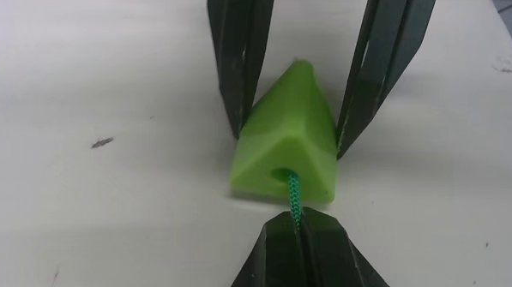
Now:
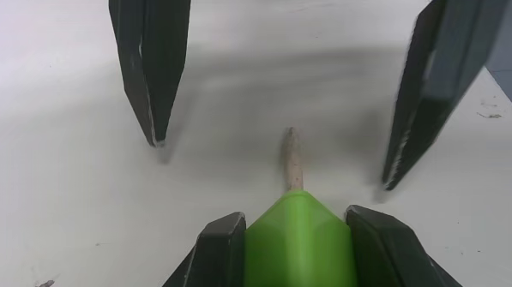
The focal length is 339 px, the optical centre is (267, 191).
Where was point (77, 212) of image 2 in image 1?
[136, 92]
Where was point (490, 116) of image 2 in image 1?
[502, 70]
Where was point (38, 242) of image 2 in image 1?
[101, 109]
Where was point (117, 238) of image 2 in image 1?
[169, 115]
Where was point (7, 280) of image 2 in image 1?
[74, 133]
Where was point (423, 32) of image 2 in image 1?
on the gripper
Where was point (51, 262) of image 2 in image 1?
[112, 125]
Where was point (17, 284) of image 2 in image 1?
[83, 137]
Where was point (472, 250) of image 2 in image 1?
[466, 165]
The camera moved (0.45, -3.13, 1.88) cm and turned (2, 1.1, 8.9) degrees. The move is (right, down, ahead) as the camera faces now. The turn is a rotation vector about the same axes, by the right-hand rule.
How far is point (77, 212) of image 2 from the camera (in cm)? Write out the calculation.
Same point in image 1: (136, 92)
Lens distortion: small
Without the rotation = (136, 92) rotated by (-2, -1.1, -8.9) degrees = (117, 126)
Parallax in y = 126 - 212 = -86 px
Pixels from centre = 126 - 191 = -65 px
Depth = (focal length * move down - pixels from centre * move ahead) / parallax = (339 * (-3.13) - (-65) * 1.88) / (-86) = (-1061.07 - (-122.2)) / (-86) = -938.87 / (-86) = 10.9 cm
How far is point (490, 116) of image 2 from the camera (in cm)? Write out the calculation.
Same point in image 1: (502, 70)
Lens distortion: small
Without the rotation = (502, 70) rotated by (-2, -1.1, -8.9) degrees = (470, 51)
Parallax in y = 51 - 116 = -65 px
Pixels from centre = 51 - 191 = -140 px
Depth = (focal length * move down - pixels from centre * move ahead) / parallax = (339 * (-3.13) - (-140) * 1.88) / (-65) = (-1061.07 - (-263.2)) / (-65) = -797.87 / (-65) = 12.3 cm
